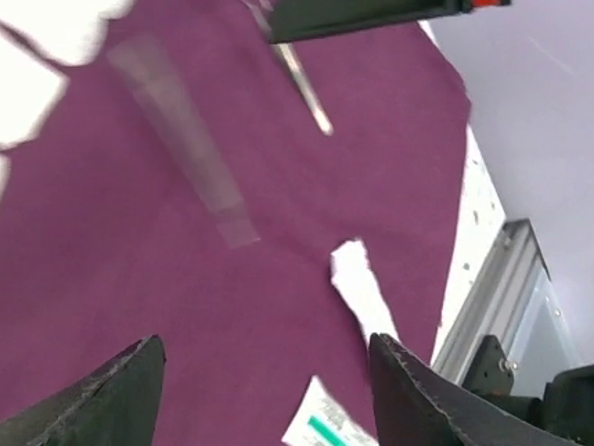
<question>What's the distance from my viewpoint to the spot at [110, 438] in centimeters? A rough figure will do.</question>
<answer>10 cm.</answer>
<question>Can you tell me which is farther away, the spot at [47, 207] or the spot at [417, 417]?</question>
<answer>The spot at [47, 207].</answer>
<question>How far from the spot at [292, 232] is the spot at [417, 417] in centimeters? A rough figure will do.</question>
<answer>28 cm.</answer>
